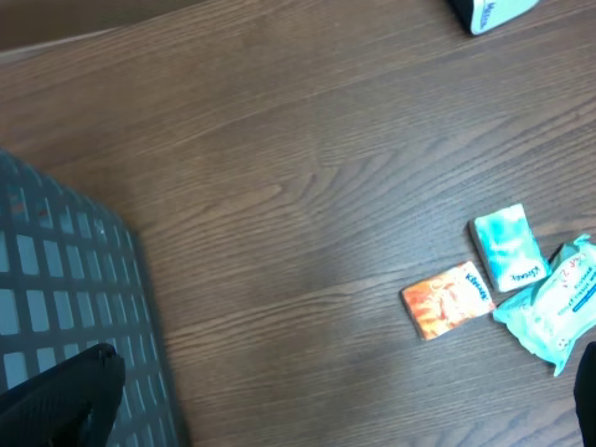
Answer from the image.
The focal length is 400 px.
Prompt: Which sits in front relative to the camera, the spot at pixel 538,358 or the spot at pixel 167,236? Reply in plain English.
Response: In this photo, of the spot at pixel 538,358 and the spot at pixel 167,236, the one closer to the camera is the spot at pixel 538,358.

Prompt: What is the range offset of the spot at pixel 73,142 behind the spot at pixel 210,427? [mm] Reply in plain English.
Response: Compared with the spot at pixel 210,427, the spot at pixel 73,142 is farther from the lens by 88 millimeters.

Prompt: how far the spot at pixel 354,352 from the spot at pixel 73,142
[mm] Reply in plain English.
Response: As the crow flies, the spot at pixel 354,352 to the spot at pixel 73,142 is 408 millimeters.

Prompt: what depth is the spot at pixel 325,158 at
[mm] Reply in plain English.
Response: The camera depth at the spot at pixel 325,158 is 442 millimeters.

